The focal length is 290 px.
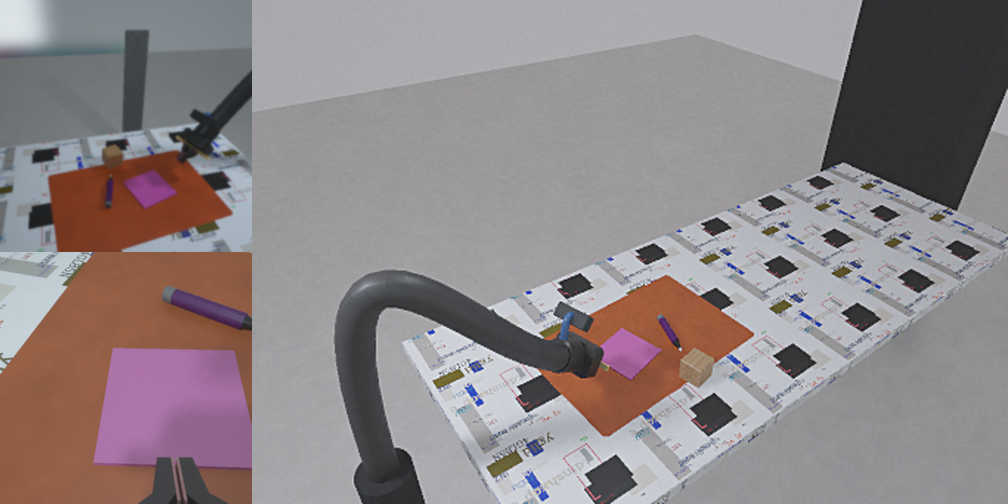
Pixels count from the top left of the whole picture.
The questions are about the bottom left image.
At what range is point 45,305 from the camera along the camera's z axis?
0.31 m

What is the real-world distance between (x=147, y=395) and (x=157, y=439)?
3.8 cm

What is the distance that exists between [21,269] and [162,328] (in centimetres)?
20.5

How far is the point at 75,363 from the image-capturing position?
0.25 meters

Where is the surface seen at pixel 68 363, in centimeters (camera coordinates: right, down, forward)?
(-4.9, -1.2, 25.0)

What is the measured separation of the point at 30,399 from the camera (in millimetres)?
227

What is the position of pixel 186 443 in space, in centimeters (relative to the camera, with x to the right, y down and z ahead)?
(4.0, 4.3, 18.9)

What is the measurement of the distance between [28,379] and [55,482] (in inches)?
3.70

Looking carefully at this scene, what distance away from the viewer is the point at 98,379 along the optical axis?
0.24m

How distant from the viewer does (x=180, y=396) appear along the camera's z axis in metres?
0.21

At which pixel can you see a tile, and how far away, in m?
[175, 410], 0.206 m

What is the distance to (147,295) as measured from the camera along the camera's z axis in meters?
0.31

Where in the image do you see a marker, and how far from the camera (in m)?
[212, 310], 0.265 m

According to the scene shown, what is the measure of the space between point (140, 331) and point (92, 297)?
7.6 cm

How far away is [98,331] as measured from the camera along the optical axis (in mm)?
276

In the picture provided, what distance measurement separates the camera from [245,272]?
1.089 ft
